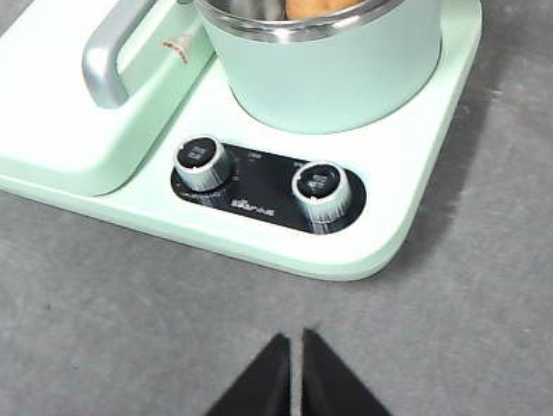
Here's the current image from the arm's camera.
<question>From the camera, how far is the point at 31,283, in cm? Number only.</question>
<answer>46.8</answer>
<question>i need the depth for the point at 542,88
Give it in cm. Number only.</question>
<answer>46.5</answer>
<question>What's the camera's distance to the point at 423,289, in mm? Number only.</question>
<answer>394</answer>
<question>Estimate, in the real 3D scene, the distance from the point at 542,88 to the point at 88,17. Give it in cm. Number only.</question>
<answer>34.9</answer>
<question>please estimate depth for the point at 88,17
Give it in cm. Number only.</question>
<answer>49.5</answer>
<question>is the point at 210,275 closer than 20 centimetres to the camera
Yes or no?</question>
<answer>No</answer>
